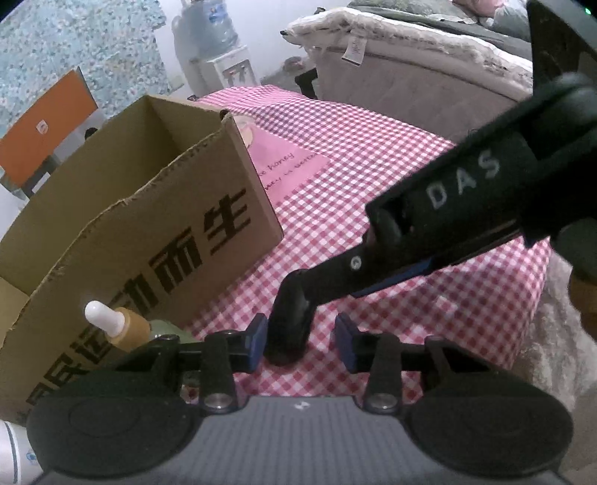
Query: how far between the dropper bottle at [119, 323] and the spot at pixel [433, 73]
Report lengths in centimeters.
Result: 58 cm
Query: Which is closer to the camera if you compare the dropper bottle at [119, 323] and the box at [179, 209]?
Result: The dropper bottle
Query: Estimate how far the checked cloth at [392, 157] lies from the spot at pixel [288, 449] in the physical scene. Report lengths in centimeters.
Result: 25 cm
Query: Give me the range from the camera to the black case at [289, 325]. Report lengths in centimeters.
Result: 14 cm
